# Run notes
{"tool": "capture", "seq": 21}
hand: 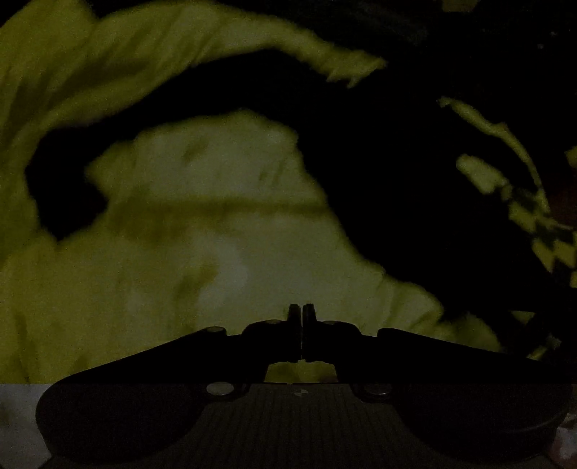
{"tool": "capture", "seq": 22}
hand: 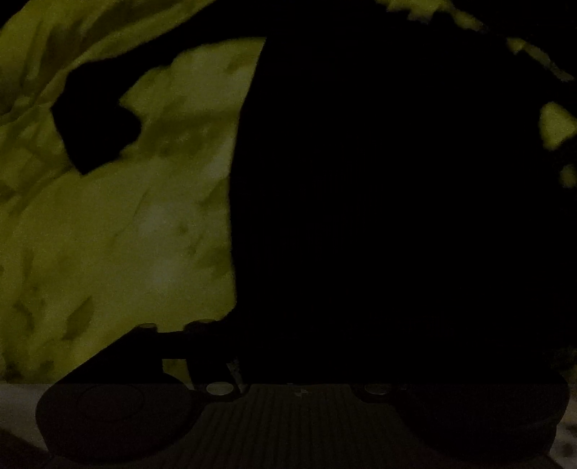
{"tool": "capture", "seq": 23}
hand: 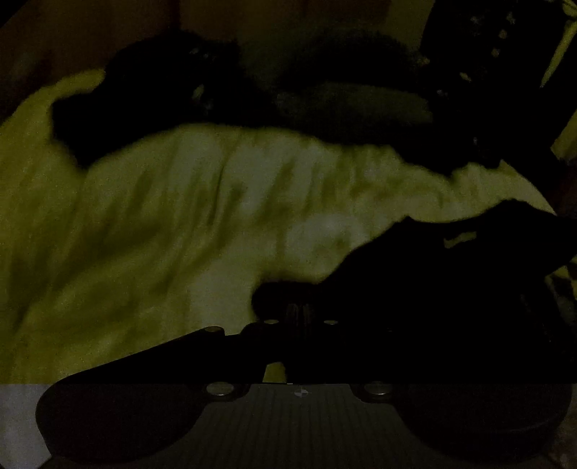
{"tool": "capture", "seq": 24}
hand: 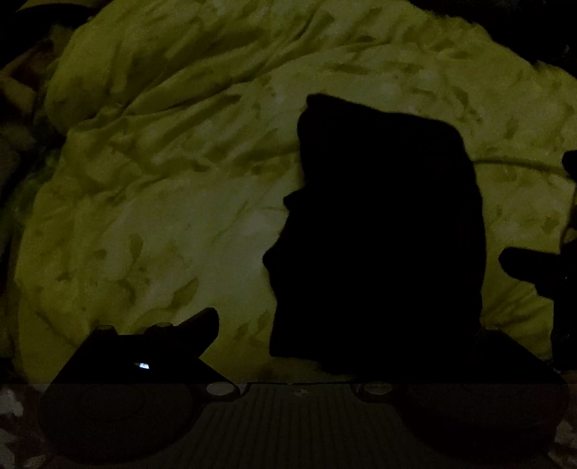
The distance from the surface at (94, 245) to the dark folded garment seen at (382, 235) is 15.0 inches.
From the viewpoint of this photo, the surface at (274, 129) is 12.3 inches away.
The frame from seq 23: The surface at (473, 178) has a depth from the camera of 17.6 inches.
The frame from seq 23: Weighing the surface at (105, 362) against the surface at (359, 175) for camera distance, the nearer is the surface at (105, 362).
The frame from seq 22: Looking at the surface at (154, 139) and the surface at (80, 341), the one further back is the surface at (154, 139).
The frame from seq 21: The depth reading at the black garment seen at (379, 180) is 13.7 inches.
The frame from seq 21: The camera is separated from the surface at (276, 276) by 10.2 inches.
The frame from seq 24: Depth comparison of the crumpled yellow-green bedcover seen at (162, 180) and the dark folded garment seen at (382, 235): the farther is the crumpled yellow-green bedcover.
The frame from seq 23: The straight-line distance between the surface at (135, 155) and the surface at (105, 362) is 10.1 inches.
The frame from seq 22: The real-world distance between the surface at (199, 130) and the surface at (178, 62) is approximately 4.3 inches.
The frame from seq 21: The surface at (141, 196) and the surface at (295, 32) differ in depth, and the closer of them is the surface at (141, 196).
